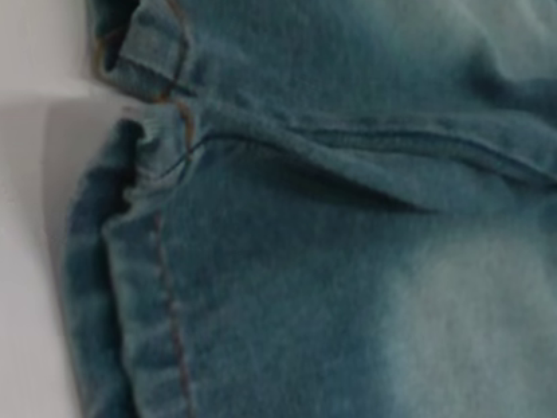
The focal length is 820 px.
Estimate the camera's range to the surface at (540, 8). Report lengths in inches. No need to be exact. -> ~15 inches
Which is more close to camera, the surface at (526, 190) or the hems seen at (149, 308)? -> the hems seen at (149, 308)
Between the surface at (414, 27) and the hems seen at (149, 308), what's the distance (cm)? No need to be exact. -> ~16 centimetres
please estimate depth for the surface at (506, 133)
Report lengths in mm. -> ~270 millimetres
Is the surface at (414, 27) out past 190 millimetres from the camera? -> yes
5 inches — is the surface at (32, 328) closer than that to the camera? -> no
